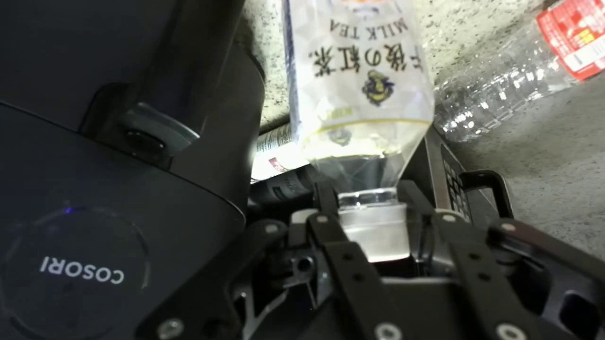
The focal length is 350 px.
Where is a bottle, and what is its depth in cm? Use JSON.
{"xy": [549, 57], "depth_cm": 25.3}
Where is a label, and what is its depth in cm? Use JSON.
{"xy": [572, 21], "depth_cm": 23.8}
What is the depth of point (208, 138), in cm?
23.7
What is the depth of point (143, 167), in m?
0.194
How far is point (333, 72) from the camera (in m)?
0.144
